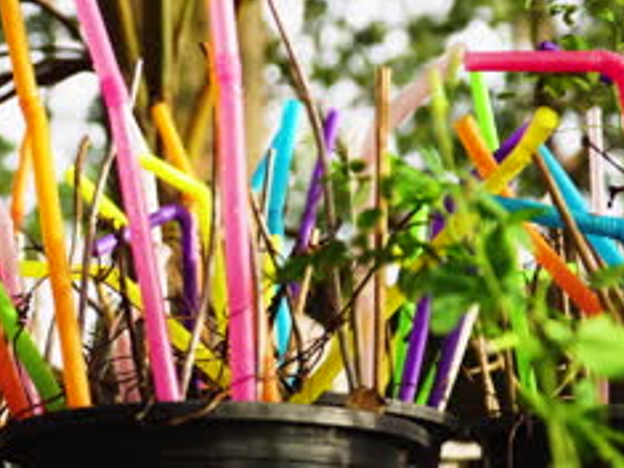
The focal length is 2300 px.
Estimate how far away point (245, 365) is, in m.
0.84
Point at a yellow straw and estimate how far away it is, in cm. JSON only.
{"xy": [46, 200], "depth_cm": 87.7}
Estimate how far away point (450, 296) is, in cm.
70.1
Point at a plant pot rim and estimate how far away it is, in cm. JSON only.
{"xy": [219, 413], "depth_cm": 80.3}
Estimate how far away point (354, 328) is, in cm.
85.5
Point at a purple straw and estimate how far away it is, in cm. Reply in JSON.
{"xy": [314, 192], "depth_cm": 92.9}
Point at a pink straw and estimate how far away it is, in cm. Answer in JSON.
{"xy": [232, 171], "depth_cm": 84.8}
